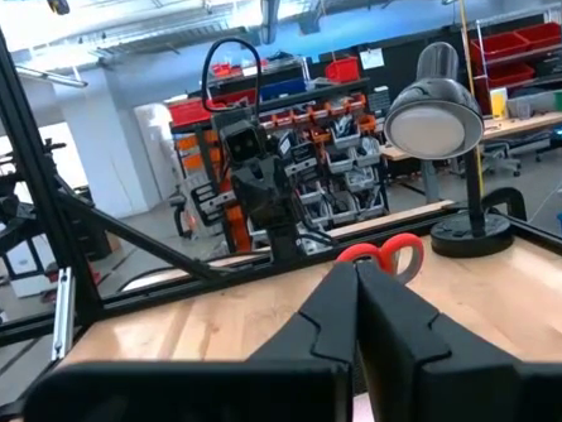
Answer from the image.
depth difference (the spot at pixel (512, 5) farther than the spot at pixel (454, 224)):
3.9 metres.
closest between the spot at pixel (331, 95) and the spot at pixel (514, 192):
The spot at pixel (514, 192).
distance between the spot at pixel (514, 192) and the spot at pixel (20, 34):
5.1 metres.
the spot at pixel (512, 5) to the spot at pixel (331, 95) dist:
3.9 metres.
the spot at pixel (90, 178) → the spot at pixel (454, 224) length:
5.0 metres.
farther from camera (the spot at pixel (20, 34) vs the spot at pixel (59, 186)):
The spot at pixel (20, 34).
camera range to the spot at pixel (90, 178):
4.9 metres.
